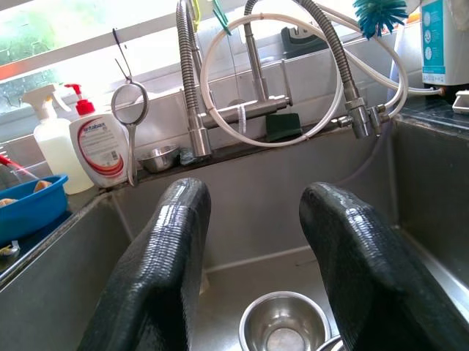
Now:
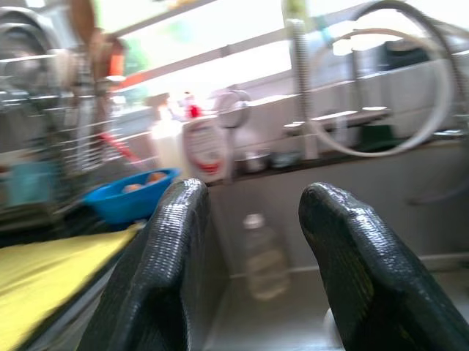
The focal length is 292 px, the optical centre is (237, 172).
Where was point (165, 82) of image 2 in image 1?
[48, 75]
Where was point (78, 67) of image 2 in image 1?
out of view
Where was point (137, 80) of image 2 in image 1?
[10, 73]
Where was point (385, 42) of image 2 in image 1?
[284, 29]
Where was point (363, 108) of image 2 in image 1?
[269, 97]
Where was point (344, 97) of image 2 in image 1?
[251, 86]
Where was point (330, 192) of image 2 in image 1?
on the gripper
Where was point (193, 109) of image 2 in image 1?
[83, 105]
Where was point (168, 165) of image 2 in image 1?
[58, 171]
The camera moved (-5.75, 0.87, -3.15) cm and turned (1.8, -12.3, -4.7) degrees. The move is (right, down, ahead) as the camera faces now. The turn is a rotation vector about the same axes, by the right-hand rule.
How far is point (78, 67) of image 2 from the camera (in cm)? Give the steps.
Same point in image 1: out of view, so can't triangulate
Depth: about 55.5 cm
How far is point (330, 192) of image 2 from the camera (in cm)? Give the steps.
Same point in image 1: it moves with the camera, so can't triangulate
Depth: about 8.7 cm
